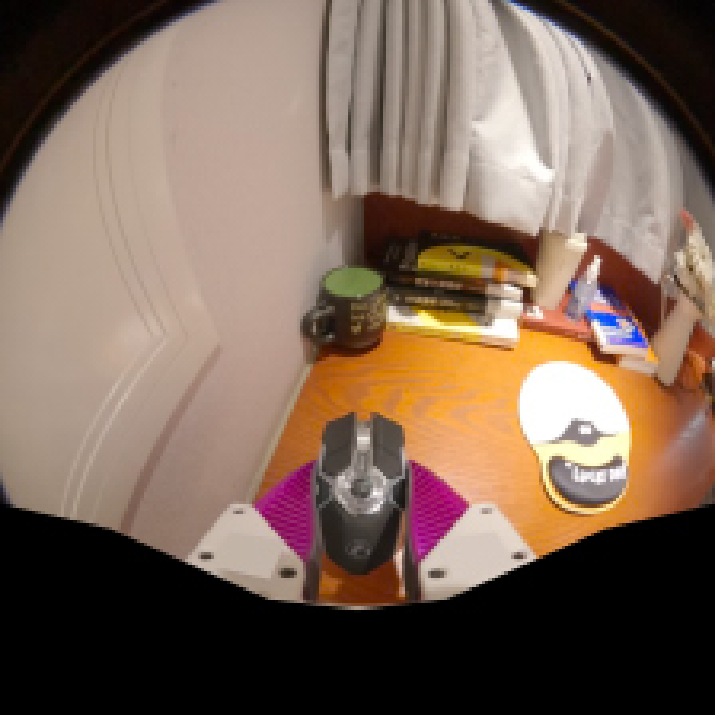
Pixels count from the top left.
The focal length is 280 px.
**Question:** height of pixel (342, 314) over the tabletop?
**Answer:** Around 7.6 cm

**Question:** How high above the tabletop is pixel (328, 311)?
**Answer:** Around 8.2 cm

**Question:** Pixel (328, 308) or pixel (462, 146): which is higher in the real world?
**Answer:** Pixel (462, 146)

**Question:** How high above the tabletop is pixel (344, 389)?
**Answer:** Around 0.0 cm

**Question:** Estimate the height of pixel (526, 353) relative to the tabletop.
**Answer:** Around 0.0 cm

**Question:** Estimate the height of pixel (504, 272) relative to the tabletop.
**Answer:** Around 9.2 cm

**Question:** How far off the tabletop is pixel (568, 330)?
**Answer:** Around 1.8 cm

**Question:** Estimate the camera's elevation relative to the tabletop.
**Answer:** Around 28.8 cm

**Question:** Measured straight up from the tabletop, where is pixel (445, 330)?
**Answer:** Around 1.8 cm

